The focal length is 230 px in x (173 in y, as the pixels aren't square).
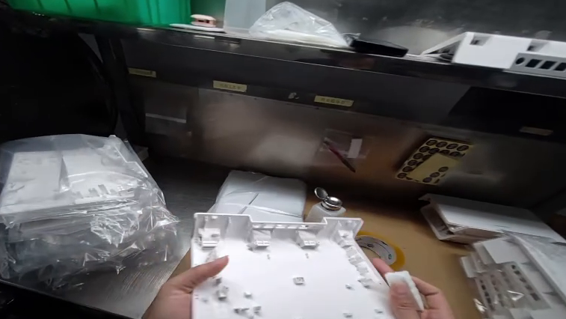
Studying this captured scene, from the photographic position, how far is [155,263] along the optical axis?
0.342 meters

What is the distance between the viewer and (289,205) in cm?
55.8

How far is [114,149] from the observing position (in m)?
0.368

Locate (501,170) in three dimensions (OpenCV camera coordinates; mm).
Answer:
(507, 43, 628)

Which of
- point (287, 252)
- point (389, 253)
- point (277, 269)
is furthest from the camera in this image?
point (389, 253)

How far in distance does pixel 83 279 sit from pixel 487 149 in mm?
864

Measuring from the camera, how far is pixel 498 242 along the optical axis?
0.450m

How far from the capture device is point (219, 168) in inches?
29.26

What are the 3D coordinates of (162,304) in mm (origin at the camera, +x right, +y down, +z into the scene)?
(-98, 156, 152)

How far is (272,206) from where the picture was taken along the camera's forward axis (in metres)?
0.545

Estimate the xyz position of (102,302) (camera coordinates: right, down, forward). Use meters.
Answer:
(-0.279, 0.289, 0.275)

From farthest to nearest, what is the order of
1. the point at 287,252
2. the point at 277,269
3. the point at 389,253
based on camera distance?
the point at 389,253
the point at 287,252
the point at 277,269

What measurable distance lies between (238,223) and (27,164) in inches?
13.35

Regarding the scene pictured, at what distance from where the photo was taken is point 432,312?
0.224 meters

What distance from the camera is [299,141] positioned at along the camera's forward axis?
0.707m

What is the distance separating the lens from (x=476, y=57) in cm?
36.2

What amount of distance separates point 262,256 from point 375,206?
1.743 ft

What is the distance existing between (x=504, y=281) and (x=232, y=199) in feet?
1.756

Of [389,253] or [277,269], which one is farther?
[389,253]

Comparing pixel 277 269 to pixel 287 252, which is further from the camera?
pixel 287 252

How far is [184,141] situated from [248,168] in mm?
242

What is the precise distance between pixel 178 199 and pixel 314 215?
13.42 inches
